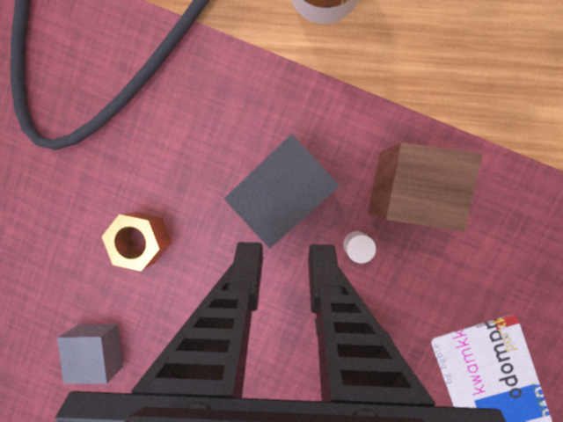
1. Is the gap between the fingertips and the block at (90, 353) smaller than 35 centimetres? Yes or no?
Yes
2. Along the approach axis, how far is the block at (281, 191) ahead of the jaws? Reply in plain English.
3.6 centimetres.
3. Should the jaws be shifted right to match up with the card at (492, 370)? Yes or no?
Yes
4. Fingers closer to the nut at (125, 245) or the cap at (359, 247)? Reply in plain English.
the cap
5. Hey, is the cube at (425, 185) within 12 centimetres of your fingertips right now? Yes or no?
Yes
